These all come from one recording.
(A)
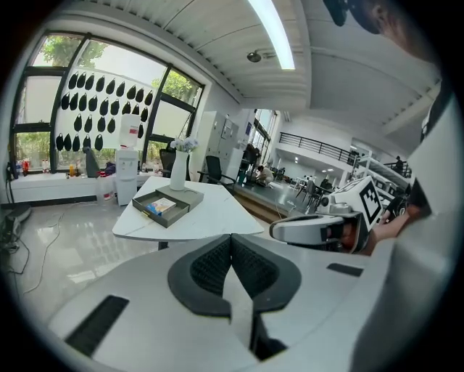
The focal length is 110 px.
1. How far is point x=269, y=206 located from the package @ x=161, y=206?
About 2.42m.
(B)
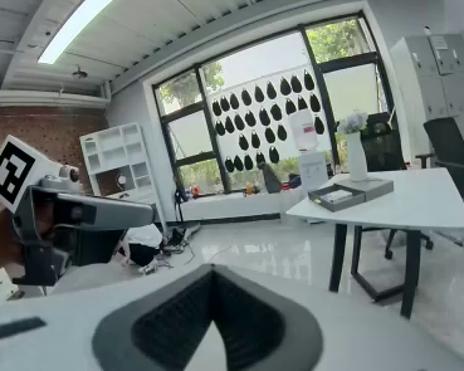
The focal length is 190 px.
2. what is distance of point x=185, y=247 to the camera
About 2.48m.
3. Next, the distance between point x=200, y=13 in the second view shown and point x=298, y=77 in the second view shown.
About 1.59m.
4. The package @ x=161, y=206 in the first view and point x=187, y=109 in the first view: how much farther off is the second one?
About 1.62m.
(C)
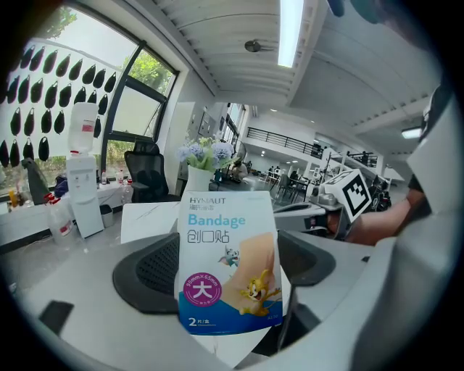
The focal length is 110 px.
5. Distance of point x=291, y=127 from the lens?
About 5.00m.
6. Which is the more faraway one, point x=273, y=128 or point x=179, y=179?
Point x=273, y=128.
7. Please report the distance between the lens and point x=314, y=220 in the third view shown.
About 0.15m.
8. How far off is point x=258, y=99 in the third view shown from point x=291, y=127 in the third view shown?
About 3.83m.
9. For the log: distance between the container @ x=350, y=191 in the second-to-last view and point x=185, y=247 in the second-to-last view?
About 2.19m.
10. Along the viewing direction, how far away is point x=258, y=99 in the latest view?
About 2.28m.
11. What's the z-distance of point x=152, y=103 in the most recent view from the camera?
About 1.44m.
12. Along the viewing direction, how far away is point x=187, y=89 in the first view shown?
About 1.93m.
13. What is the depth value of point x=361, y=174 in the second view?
About 0.84m.
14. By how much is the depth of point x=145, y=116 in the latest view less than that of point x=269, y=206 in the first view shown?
1.00m.
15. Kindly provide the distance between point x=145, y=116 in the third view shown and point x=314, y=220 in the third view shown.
About 2.48m.
